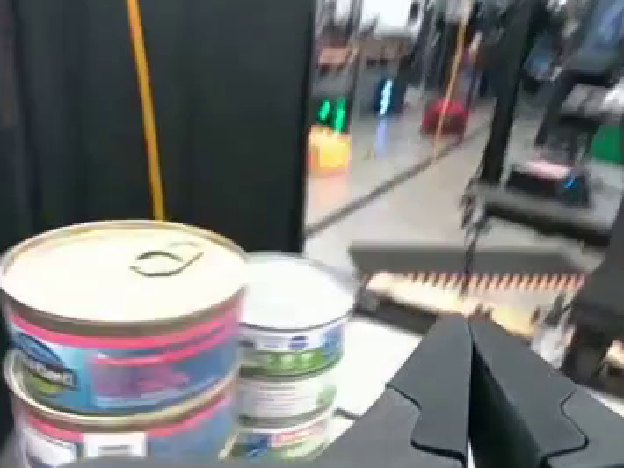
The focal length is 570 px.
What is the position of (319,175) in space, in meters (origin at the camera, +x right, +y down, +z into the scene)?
(0.071, -0.463, 4.574)

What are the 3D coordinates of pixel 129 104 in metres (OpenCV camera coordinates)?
(-0.518, -0.373, 1.774)

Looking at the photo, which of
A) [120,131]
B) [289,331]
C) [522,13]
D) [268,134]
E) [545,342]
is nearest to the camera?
[289,331]

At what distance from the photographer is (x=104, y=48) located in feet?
5.60

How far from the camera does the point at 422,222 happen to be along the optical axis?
3.89 m

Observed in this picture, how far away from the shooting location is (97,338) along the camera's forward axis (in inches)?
8.26

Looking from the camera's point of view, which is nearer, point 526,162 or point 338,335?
point 338,335

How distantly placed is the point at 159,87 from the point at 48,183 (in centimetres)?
41.4

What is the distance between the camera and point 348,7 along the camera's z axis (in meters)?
4.99

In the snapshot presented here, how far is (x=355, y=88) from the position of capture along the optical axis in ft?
17.47

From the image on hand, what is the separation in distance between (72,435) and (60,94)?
1662 mm

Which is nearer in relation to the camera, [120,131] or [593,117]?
[593,117]

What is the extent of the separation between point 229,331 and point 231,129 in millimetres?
1756

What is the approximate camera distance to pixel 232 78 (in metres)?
1.89

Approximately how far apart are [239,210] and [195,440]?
180.7 cm

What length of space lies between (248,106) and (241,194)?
0.29m

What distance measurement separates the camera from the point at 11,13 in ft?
5.12

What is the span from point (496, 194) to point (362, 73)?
4293 millimetres

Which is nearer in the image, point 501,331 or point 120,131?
point 501,331

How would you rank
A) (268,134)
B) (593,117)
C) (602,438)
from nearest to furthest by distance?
(602,438) → (593,117) → (268,134)

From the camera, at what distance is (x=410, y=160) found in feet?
17.10

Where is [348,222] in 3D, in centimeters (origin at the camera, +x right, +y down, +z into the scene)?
(25.1, -7.4, 375.5)

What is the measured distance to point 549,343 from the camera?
2.840 feet
